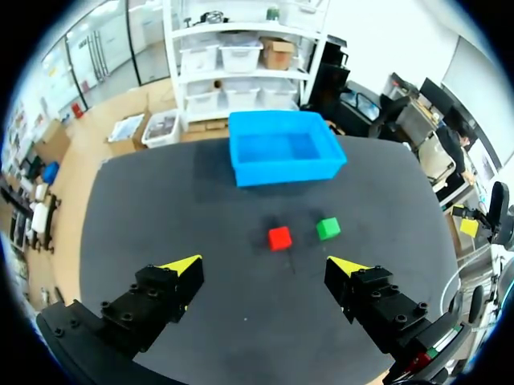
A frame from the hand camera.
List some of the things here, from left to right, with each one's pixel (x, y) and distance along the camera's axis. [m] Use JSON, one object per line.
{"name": "cardboard box", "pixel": [132, 143], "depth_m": 1.039}
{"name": "white plastic basket", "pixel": [167, 122], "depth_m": 1.257}
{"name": "cardboard box", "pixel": [198, 126], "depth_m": 1.386}
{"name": "white plastic basket", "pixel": [201, 97], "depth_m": 1.153}
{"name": "cardboard box", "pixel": [219, 124], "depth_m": 1.417}
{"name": "white plastic basket", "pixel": [241, 94], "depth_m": 1.216}
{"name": "blue plastic bin", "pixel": [267, 147], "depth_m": 0.397}
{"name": "red cube", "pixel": [279, 238], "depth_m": 0.265}
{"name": "white plastic basket", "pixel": [279, 94], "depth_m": 1.273}
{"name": "green cube", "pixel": [327, 228], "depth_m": 0.283}

